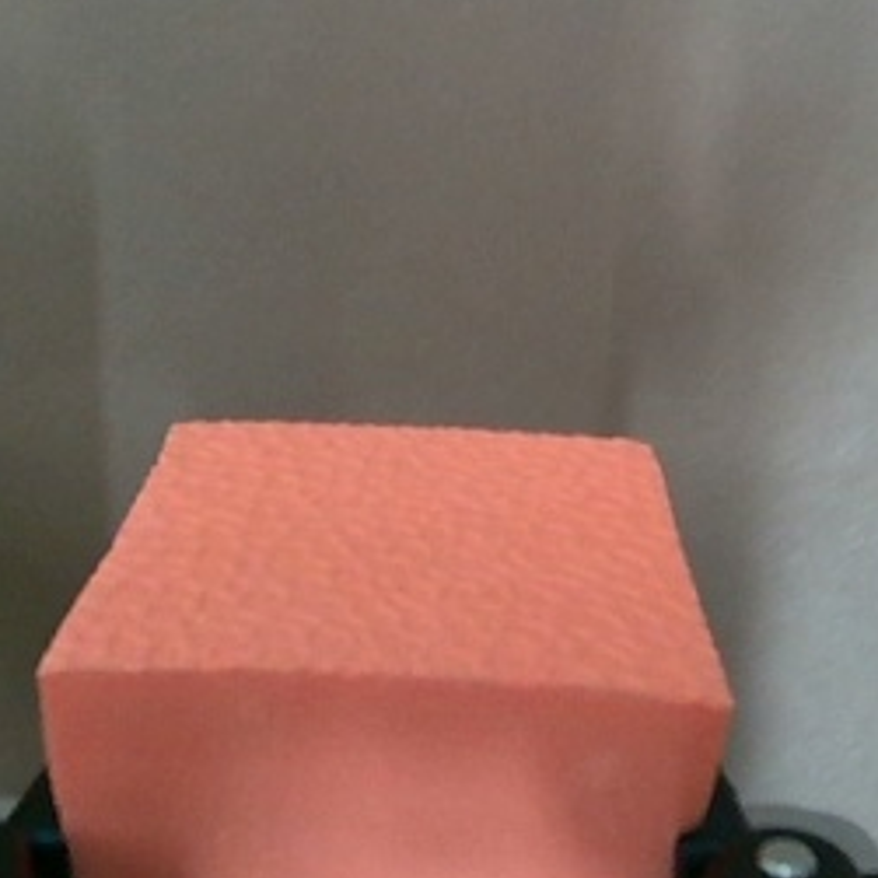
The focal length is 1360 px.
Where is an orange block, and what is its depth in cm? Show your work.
Location: (383, 690)
Edges: (50, 759), (718, 759)
Size in pixels = 718 - 50 = 668 px
Physical size ~ 5.8 cm
Distance from the camera = focal length * physical size / size in pixels = 1360 * 5.8 / 668 = 11.8 cm
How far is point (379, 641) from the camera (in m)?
0.119
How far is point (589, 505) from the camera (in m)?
0.144
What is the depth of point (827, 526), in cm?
20.3
